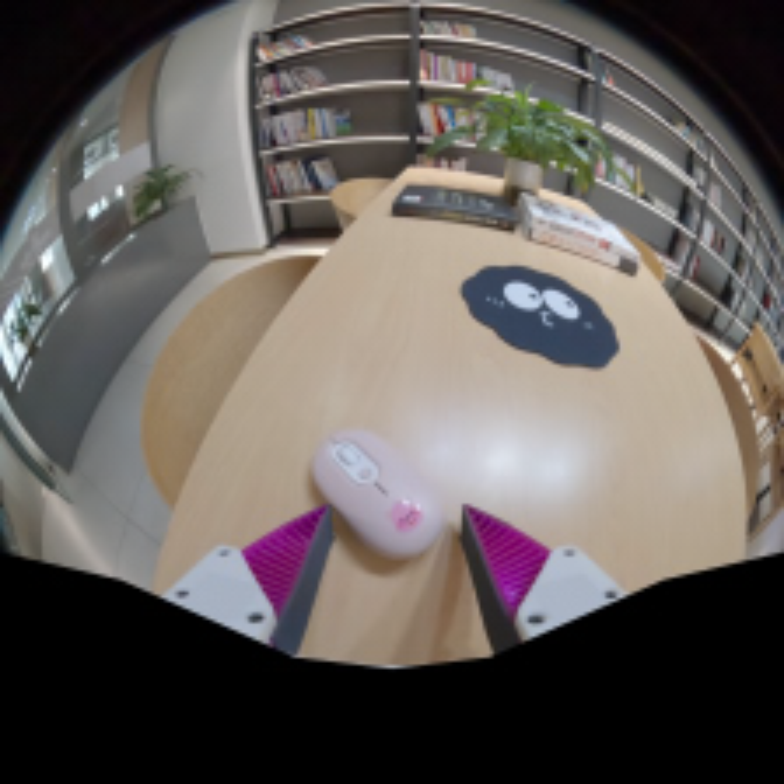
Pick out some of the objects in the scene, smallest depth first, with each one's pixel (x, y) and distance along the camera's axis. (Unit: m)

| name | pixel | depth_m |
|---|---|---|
| pink computer mouse | [390, 509] | 0.173 |
| black mouse pad | [537, 313] | 0.341 |
| wooden chair | [197, 365] | 0.385 |
| white book | [547, 222] | 0.459 |
| black book | [414, 201] | 0.525 |
| wooden chair | [351, 201] | 0.844 |
| white book | [323, 169] | 1.713 |

